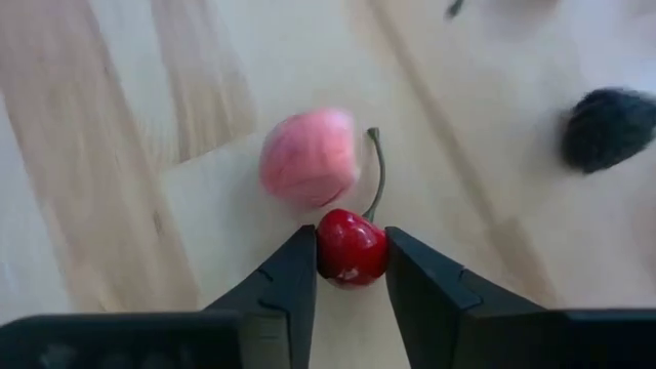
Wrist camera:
Of pixel (x=400, y=288) and pixel (x=21, y=241), which one is farther from the camera? Answer in JSON.
Answer:
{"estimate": "pixel (x=21, y=241)"}
Of pixel (x=561, y=129) and the small red cherry seen at (x=351, y=247), which one is farther from the camera? Answer in JSON.
Answer:
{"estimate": "pixel (x=561, y=129)"}
Of pixel (x=538, y=274) and pixel (x=274, y=288), which one is farther from the camera? Answer in JSON.
Answer:
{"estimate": "pixel (x=538, y=274)"}
What is the depth value of the dark berry seen at (x=611, y=128)? Measure in meters. Answer in JSON.
Answer:
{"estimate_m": 0.101}
what's the real distance the small red cherry seen at (x=351, y=247) to the dark berry seen at (x=611, y=128)
Measure in meters. Answer in JSON.
Answer:
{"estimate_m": 0.087}
how far away is pixel (x=293, y=226) from the camera in this shot
Measure in meters. Answer in JSON.
Answer:
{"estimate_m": 0.116}
From the viewpoint of this shot, is pixel (x=176, y=199) under 0.2 meters away? Answer in JSON.
Answer:
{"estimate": true}
